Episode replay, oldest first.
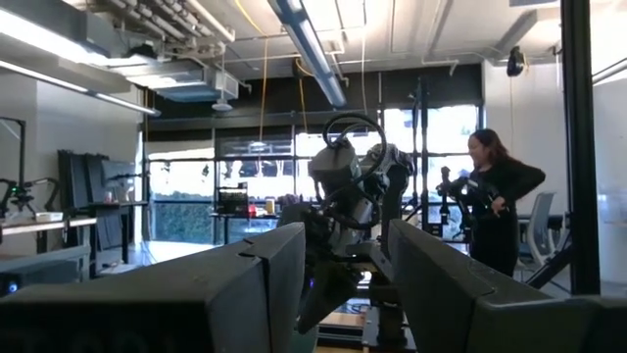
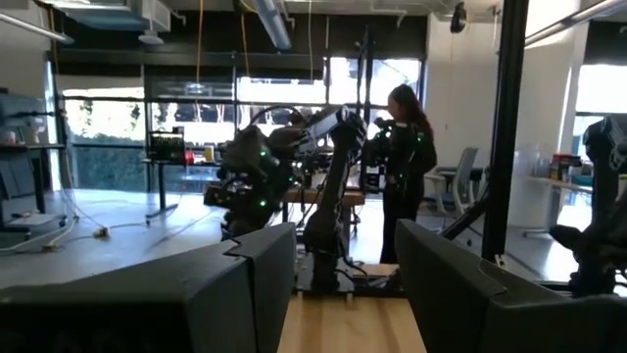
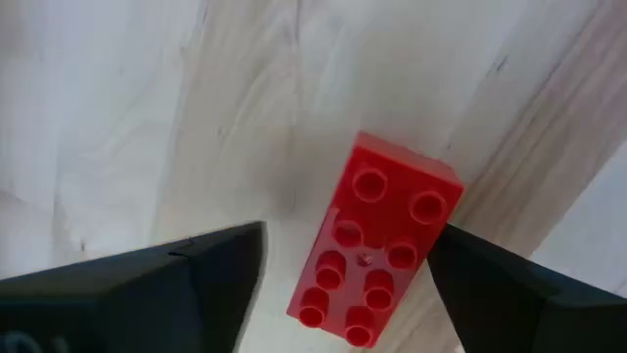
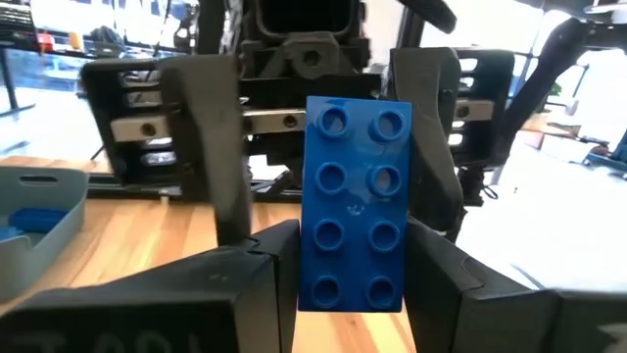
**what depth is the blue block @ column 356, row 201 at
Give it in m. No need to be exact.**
0.1

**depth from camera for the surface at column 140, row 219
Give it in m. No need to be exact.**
0.5

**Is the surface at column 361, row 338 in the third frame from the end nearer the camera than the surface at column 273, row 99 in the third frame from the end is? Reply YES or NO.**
YES

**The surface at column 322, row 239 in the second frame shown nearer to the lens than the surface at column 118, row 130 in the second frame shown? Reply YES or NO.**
YES

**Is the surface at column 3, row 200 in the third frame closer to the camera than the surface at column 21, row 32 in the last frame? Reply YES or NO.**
YES

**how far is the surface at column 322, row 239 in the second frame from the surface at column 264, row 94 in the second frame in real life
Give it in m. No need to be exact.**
4.1

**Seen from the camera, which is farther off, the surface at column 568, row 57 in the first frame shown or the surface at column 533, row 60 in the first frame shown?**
surface at column 533, row 60 in the first frame shown

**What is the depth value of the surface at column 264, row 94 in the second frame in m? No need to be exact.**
4.5

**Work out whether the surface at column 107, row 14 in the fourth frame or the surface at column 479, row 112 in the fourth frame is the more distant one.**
surface at column 107, row 14 in the fourth frame

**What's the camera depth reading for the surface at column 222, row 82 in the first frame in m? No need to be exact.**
4.3

